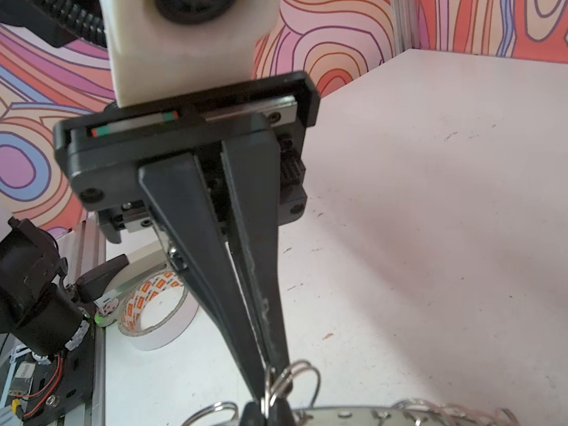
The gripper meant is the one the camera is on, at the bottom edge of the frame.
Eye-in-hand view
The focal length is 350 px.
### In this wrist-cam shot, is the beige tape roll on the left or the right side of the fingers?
left

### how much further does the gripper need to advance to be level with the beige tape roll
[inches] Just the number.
10.0

